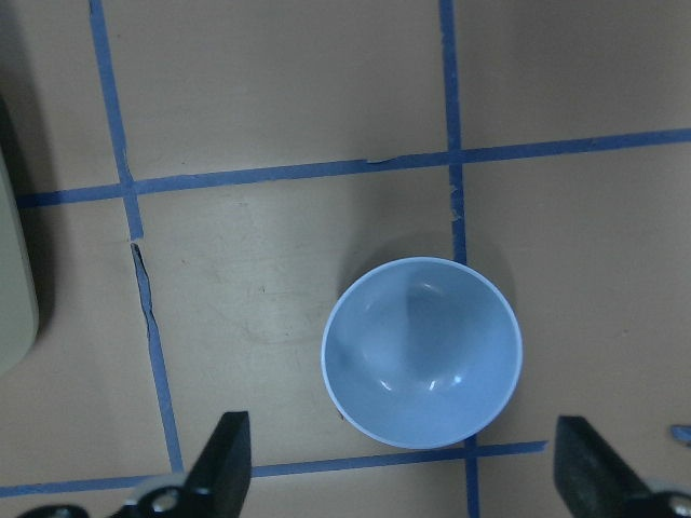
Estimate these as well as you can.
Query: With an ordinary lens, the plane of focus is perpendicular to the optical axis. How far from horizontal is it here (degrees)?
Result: 12
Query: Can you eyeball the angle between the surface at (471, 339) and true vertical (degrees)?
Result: 42
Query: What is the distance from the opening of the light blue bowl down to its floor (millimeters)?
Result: 49
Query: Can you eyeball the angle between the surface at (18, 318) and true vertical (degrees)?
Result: 47
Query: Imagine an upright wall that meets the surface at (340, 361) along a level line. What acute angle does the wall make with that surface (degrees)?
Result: 25
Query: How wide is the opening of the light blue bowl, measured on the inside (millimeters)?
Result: 124
